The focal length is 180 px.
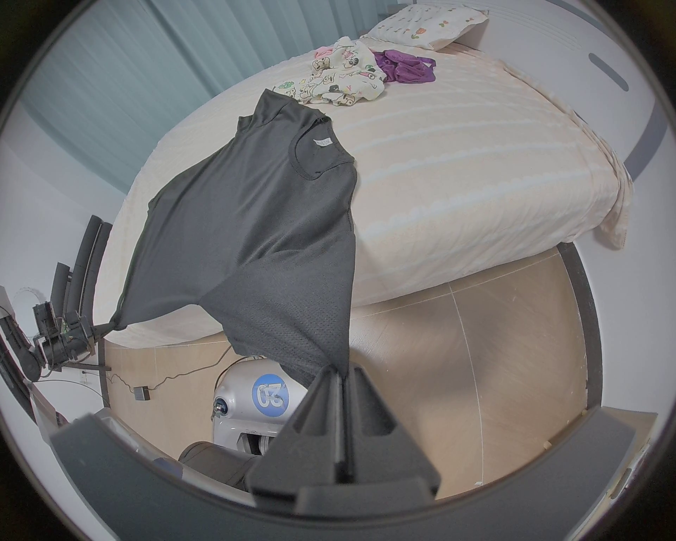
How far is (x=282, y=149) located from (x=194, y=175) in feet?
0.852

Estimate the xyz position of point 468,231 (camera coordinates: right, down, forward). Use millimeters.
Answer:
(179, -54, 214)

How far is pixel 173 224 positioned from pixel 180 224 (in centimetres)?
3.5

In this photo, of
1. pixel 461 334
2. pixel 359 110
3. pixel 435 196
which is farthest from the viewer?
pixel 461 334

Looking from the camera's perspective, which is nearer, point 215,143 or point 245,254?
point 245,254

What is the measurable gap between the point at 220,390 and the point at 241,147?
23.33 inches

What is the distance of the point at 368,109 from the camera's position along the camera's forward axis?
0.296m

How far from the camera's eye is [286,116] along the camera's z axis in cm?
32.8

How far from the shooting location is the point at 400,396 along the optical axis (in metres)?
0.496

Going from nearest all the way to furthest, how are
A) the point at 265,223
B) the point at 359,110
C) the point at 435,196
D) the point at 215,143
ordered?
the point at 435,196 → the point at 265,223 → the point at 359,110 → the point at 215,143

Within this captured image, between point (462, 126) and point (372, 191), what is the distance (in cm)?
23.8

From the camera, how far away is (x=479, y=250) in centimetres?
24.9

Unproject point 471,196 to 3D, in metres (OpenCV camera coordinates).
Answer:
(0.180, -0.099, 0.200)

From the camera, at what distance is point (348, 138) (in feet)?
0.906

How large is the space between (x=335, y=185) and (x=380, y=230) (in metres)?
0.087

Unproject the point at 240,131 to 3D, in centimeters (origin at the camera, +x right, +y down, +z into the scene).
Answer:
(-25.1, -35.9, 36.4)

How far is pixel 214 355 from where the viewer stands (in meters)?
0.676

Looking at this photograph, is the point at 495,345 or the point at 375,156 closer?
the point at 375,156

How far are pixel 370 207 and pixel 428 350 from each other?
51.3 centimetres

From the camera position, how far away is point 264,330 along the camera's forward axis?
12.7 cm

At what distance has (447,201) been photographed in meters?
0.206

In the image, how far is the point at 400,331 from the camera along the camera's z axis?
0.564 metres

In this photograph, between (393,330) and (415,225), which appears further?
(393,330)
